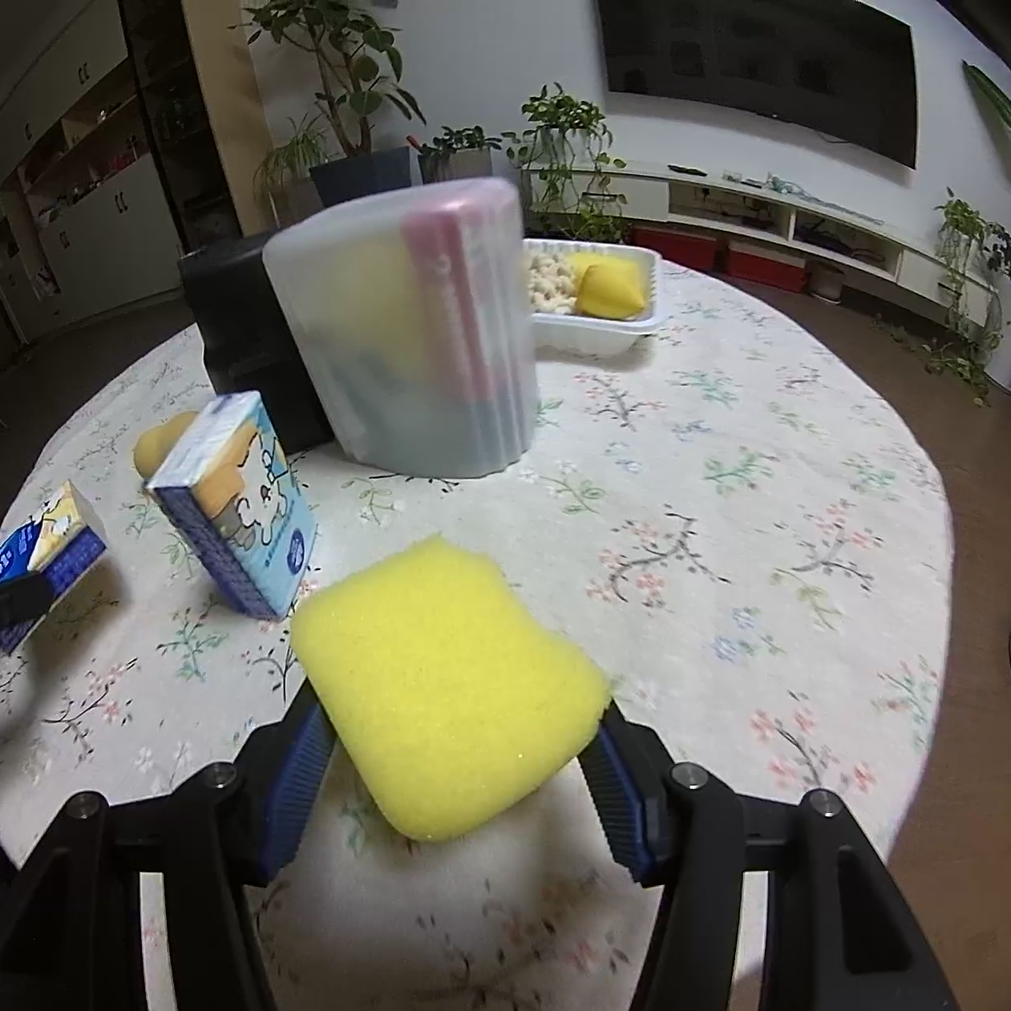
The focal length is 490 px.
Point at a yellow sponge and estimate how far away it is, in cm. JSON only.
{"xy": [450, 689], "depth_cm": 9.8}
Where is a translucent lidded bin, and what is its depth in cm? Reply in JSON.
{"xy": [418, 337], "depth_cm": 18.0}
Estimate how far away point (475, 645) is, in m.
0.103
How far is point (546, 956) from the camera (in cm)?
10.2
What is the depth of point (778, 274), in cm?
138.1
